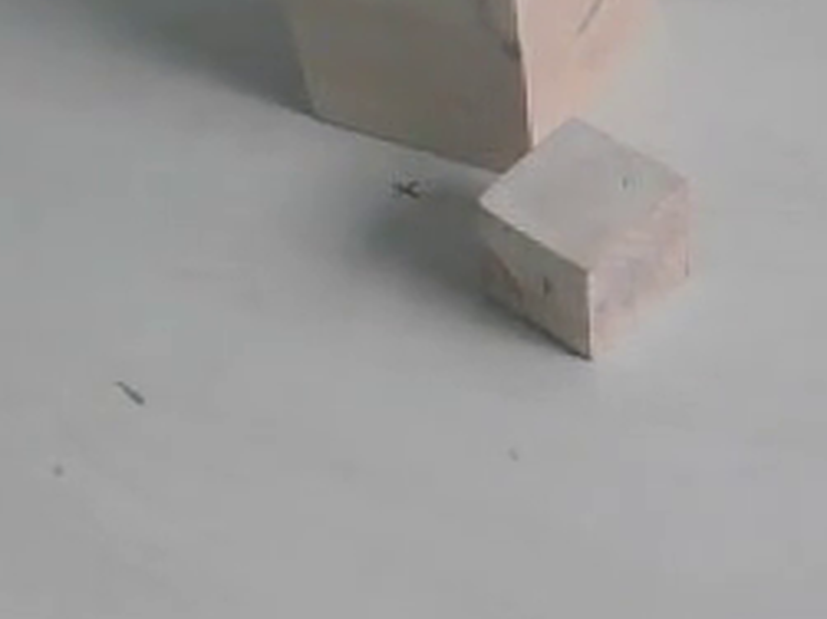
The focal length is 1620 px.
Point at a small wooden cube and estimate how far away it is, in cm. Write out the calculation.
Pixel: (588, 218)
Opposite edges: (507, 304), (665, 169)
Apparent span = √((665 - 507)² + (304 - 169)²) = 208 px
True span ≈ 5.5 cm
Depth = focal length × true span / apparent span = 1620 × 5.5 / 208 = 42.8 cm
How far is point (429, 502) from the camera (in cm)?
43.4
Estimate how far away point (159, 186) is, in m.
0.529
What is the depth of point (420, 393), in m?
0.454
